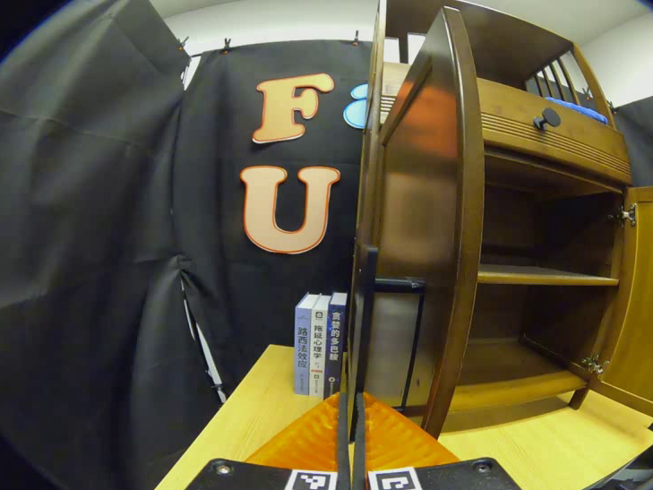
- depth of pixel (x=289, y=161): 91.8 cm
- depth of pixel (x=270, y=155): 92.0 cm
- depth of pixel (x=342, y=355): 62.3 cm
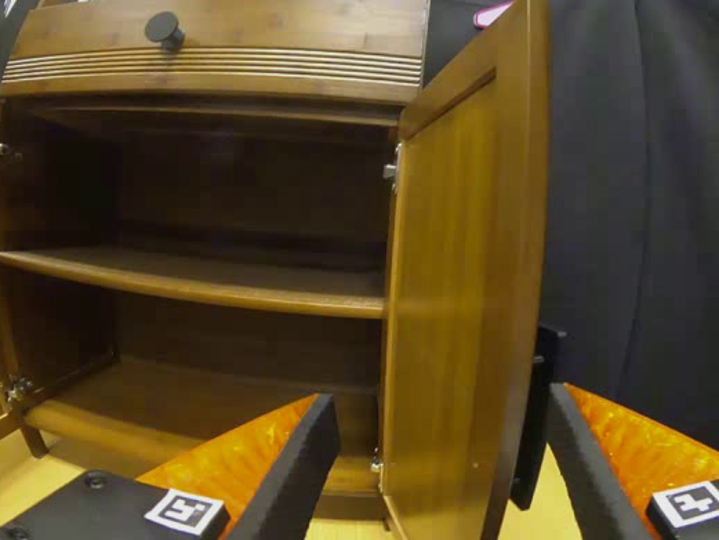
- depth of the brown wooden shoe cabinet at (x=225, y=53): 40.6 cm
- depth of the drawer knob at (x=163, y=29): 36.2 cm
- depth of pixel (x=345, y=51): 40.8 cm
